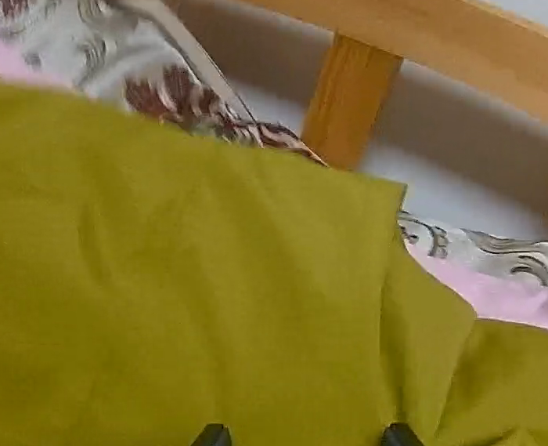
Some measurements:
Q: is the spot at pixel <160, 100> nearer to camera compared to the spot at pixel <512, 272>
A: nope
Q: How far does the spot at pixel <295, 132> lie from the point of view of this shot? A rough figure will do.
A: 39 cm
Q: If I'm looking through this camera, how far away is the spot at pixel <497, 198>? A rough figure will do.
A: 34 cm
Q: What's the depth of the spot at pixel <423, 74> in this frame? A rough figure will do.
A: 34 cm
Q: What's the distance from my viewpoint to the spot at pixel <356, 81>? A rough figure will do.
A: 35 cm
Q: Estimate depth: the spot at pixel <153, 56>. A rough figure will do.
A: 38 cm
